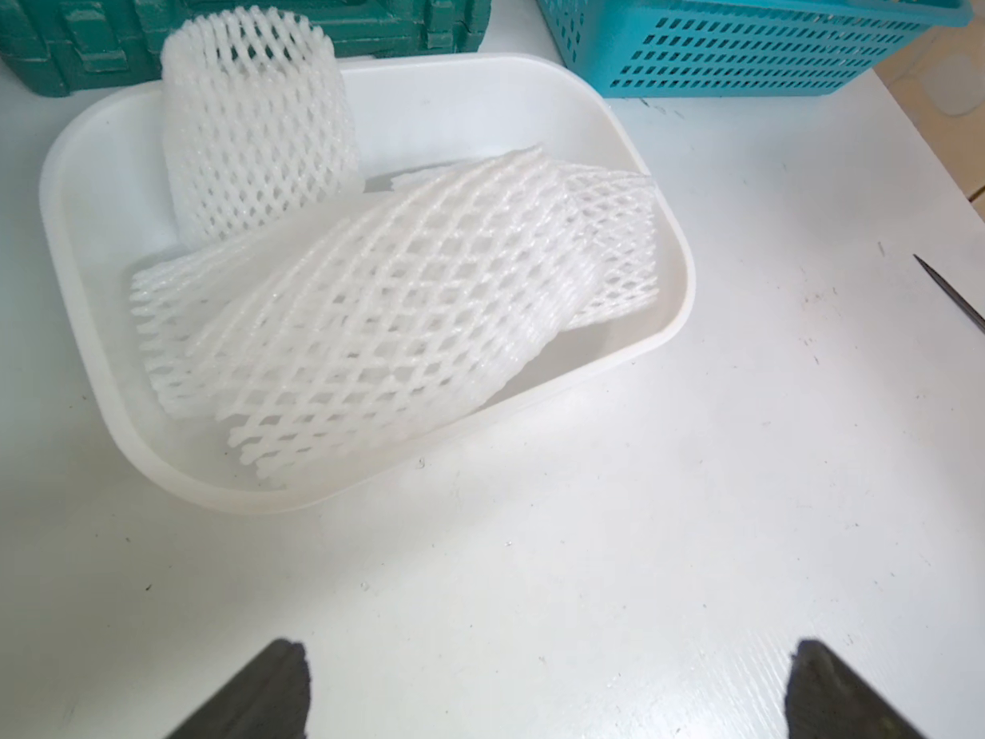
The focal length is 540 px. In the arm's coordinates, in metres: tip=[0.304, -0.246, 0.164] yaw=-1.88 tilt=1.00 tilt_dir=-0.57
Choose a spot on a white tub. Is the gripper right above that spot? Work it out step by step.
White tub: at (465, 110)
Going straight down, the gripper lands at: (416, 663)
Error right in the image ≈ -0.009 m, ignoring height (the point only appears right of the landing spot because of the viewpoint)
Error up in the image ≈ 0.245 m
Image right, in the arm's axes = (cos(yaw), sin(yaw)) = (cos(-1.88), sin(-1.88)) = (-0.304, -0.953)
Image up, in the arm's axes = (-sin(yaw), cos(yaw)) = (0.953, -0.304)
Move = error right · image right + error up · image up = -0.009 · (-0.304, -0.953) + 0.245 · (0.953, -0.304) = (0.236, -0.066) m
Goal = tip + move = (0.304, -0.246) + (0.236, -0.066) = (0.540, -0.312) m
Distance to move = √(0.236² + (-0.066)²) = 0.245 m
Lined up (within 0.02 m)? 0.245 ≥ 0.02, so no
